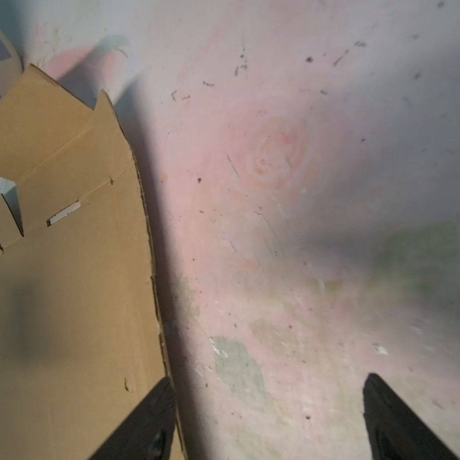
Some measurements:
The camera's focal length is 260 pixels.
In the left-right direction, how far is the cardboard at pixel (53, 357) from the fingers?

left 21.0 cm

How far must the end effector move forward until its tips are level with the cardboard at pixel (53, 357)?

12.3 cm

